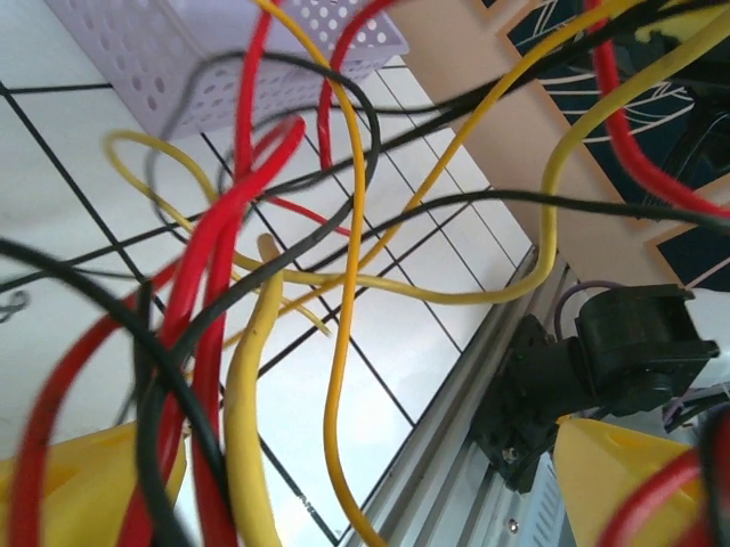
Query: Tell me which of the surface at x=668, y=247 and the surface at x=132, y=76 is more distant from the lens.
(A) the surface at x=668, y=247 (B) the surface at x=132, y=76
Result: A
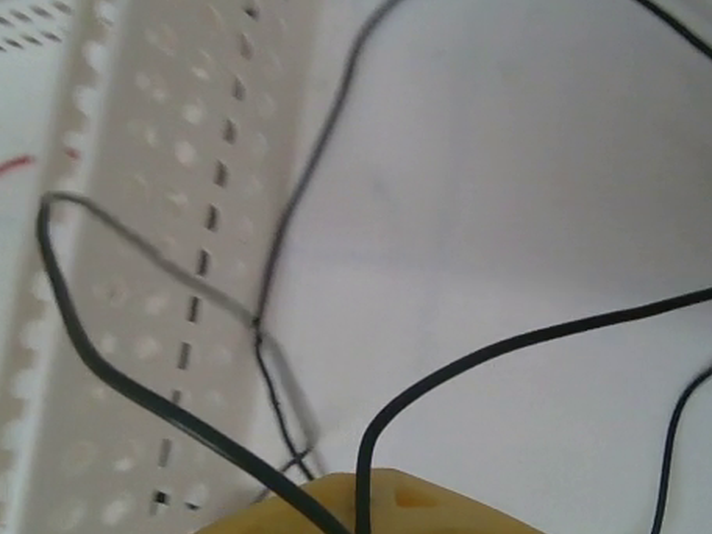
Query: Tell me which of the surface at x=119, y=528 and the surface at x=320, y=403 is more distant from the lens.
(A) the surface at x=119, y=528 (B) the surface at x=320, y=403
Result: B
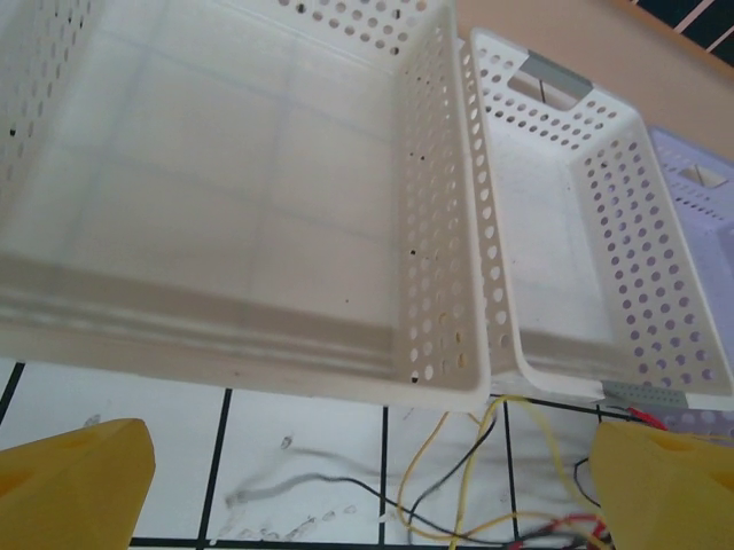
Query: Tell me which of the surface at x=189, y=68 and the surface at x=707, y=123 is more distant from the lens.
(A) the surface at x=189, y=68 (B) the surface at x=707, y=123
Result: B
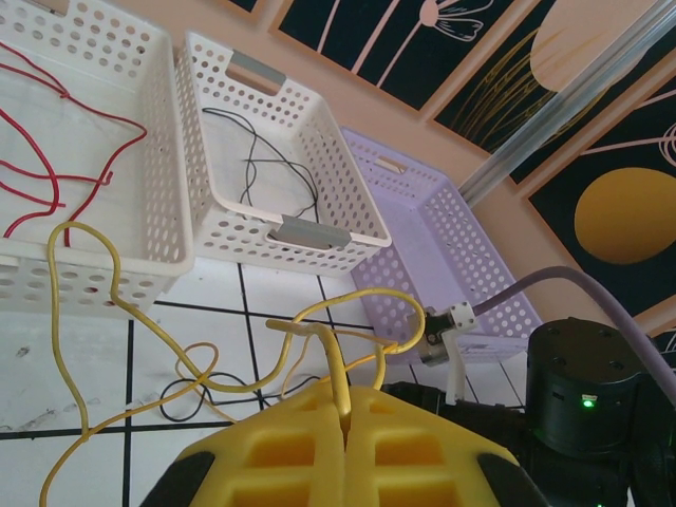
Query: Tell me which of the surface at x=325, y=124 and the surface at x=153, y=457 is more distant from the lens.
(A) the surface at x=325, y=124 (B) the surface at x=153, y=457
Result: A
